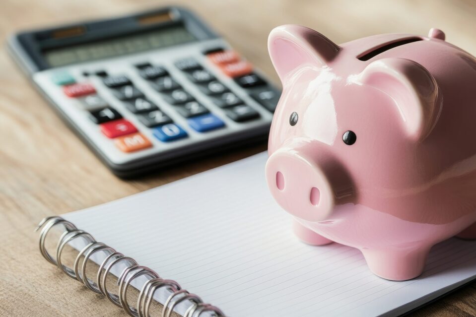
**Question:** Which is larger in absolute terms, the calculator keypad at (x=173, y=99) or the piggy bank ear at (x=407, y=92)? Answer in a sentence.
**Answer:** Comparing the calculator keypad at (x=173, y=99) and the piggy bank ear at (x=407, y=92), the one that measures more along its longest axis is the calculator keypad.

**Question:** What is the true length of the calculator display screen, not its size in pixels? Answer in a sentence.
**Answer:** Lengthwise, the calculator display screen comes in at around 3.4 inches.

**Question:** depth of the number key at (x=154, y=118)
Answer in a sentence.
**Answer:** In camera coordinates, the number key at (x=154, y=118) has a depth of 19.6 inches.

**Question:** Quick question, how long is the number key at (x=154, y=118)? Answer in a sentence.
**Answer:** At its longest, the number key at (x=154, y=118) measures roughly 0.7 inches.

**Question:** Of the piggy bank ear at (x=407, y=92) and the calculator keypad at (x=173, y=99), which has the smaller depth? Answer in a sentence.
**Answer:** Looking at the piggy bank ear at (x=407, y=92) and the calculator keypad at (x=173, y=99), what sits nearer the lens is the piggy bank ear.

